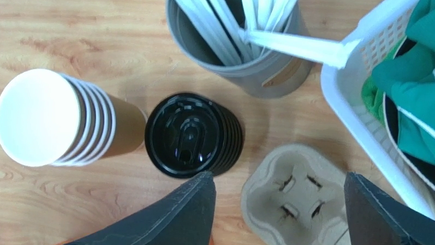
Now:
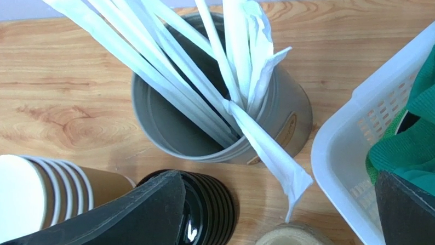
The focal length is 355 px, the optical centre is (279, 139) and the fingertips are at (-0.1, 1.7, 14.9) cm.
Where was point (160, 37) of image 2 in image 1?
out of view
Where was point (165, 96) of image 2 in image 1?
[191, 18]
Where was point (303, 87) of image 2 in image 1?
[307, 26]
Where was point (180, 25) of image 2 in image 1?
out of view
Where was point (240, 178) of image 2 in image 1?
[247, 109]
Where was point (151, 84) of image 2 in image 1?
[181, 5]
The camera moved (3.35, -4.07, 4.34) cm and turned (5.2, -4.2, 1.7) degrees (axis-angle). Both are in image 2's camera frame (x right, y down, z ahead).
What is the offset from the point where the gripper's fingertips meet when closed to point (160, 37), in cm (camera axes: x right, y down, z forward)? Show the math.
Same point in image 1: out of view, so can't triangulate
Estimated depth ≈ 23.9 cm
Right of the camera = (x - centre x) * depth / focal length = (160 - 279) * 23.9 / 355 = -8.0 cm
Down from the camera = (y - centre y) * depth / focal length = (37 - 139) * 23.9 / 355 = -6.9 cm
Offset = (right, down, depth) - fingertips = (-8.0, -6.9, 23.9) - (-0.1, 1.7, 14.9) = (-7.9, -8.6, 9.0) cm
Would the fingertips close on that exact spot? no
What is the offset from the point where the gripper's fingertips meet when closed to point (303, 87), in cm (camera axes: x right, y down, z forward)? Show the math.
Same point in image 1: (307, 26)
Lens distortion: small
Corrected for the turn = (307, 26) rotated by (-5.2, 4.2, -1.7) degrees = (330, 59)
Shift in y = 59 - 87 = -28 px
Pixels from centre = 59 - 139 = -80 px
Depth = (focal length * move down - pixels from centre * move ahead) / shift = (355 * (-4.07) - (-80) * 4.34) / (-28) = (-1444.85 - (-347.2)) / (-28) = -1097.65 / (-28) = 39.2 cm
Right of the camera = (x - centre x) * depth / focal length = (303 - 279) * 39.2 / 355 = 2.7 cm
Down from the camera = (y - centre y) * depth / focal length = (87 - 139) * 39.2 / 355 = -5.7 cm
Offset = (right, down, depth) - fingertips = (2.7, -5.7, 39.2) - (-0.1, 1.7, 14.9) = (2.8, -7.4, 24.3) cm
Would the fingertips close on that exact spot? no
